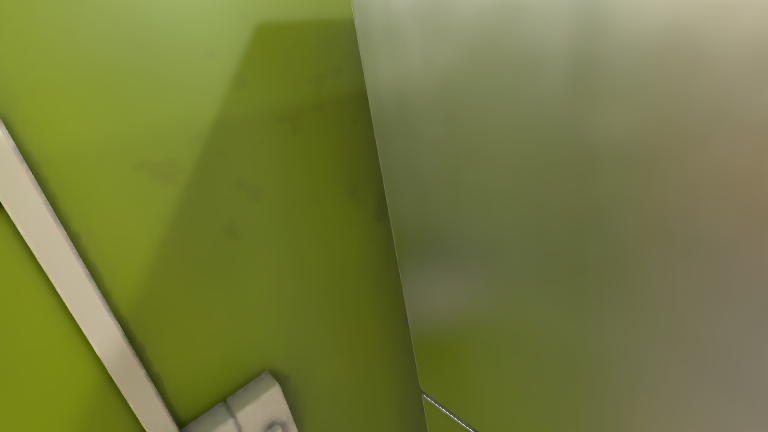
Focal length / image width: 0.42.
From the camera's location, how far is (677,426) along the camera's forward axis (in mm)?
156

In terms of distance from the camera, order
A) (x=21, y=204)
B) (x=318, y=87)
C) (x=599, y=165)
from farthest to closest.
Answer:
(x=318, y=87)
(x=21, y=204)
(x=599, y=165)

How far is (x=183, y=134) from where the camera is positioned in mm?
232

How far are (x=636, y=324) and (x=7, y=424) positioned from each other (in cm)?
34.4

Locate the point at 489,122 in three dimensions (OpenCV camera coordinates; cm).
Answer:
(5.2, -4.6, 16.8)

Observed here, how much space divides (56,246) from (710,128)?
1.006ft

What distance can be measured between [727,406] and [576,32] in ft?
0.530

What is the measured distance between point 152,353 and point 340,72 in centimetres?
26.7

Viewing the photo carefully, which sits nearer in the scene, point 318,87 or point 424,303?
point 424,303

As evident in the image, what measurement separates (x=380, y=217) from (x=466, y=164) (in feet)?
0.617

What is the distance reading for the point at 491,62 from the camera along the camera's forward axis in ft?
0.513

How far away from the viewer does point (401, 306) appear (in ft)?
1.364

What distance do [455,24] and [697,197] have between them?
0.122m

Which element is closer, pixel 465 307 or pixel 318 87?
pixel 465 307

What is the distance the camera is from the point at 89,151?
201mm

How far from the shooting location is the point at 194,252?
24.9 cm

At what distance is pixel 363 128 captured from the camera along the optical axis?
0.332 meters

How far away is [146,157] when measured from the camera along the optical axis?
0.722 feet

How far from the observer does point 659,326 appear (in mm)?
145

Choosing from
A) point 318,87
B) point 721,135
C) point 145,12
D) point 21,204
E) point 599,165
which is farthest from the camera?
point 318,87

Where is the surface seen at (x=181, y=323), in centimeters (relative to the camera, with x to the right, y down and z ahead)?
(-15.0, 8.0, 25.2)

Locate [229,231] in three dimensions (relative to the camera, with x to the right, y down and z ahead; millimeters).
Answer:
(-120, 12, 263)

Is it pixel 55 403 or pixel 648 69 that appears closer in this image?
pixel 648 69
